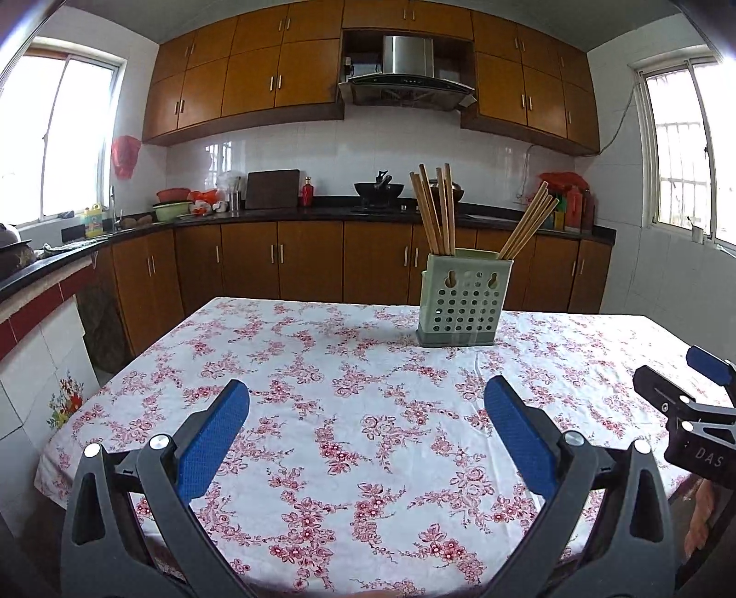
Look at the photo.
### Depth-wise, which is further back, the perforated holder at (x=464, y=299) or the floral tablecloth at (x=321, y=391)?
perforated holder

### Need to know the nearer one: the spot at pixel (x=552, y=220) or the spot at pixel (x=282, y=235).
spot at pixel (x=282, y=235)

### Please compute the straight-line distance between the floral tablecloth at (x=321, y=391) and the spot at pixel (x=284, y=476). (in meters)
0.12

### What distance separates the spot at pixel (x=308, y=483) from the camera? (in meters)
0.19

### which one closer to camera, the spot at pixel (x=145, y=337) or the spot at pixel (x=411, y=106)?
spot at pixel (x=145, y=337)

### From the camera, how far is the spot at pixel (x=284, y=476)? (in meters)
0.20

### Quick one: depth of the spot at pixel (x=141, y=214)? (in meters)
1.69

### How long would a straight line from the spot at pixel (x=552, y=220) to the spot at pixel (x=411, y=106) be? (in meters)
1.39

